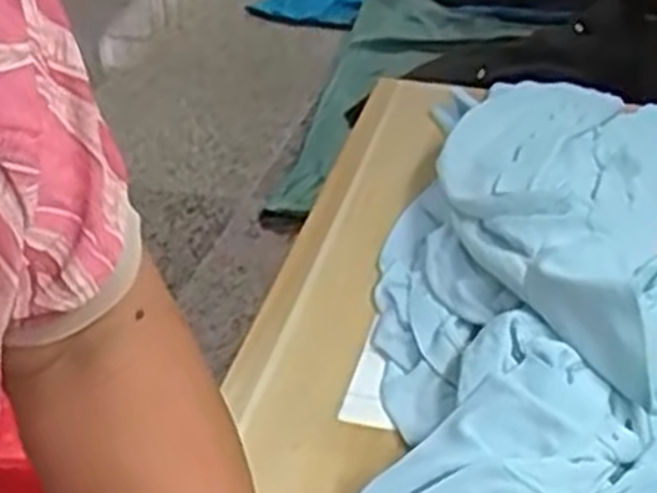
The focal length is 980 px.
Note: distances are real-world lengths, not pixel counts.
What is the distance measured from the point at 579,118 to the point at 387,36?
1.87 meters

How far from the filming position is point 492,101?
1089mm

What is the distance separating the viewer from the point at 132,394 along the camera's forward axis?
38.2cm

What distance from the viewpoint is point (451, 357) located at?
0.73 meters

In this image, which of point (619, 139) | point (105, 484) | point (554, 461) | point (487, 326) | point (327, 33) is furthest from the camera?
point (327, 33)

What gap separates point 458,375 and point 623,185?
0.27 meters

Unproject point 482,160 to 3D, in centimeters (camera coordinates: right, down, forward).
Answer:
(14.5, -8.2, 92.0)

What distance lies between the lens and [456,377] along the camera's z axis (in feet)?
2.35

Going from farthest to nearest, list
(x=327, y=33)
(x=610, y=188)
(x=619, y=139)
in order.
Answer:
(x=327, y=33), (x=619, y=139), (x=610, y=188)

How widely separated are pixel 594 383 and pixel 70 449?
0.41m

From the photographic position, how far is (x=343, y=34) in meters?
2.91

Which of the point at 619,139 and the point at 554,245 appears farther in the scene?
the point at 619,139

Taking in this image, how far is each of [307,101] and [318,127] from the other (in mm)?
219

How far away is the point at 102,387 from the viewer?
0.39m

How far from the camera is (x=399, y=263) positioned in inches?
34.04

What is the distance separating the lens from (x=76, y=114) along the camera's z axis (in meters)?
0.33

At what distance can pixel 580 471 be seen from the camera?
2.068 ft

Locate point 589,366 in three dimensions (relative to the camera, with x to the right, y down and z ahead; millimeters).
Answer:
(186, 86, 686)

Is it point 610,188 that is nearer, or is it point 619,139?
point 610,188

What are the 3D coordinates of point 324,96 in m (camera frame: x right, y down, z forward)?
(-0.010, -0.392, 2.583)

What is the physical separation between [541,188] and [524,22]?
1.97 meters

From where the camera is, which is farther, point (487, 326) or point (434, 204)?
point (434, 204)

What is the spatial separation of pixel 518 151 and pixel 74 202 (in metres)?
0.63
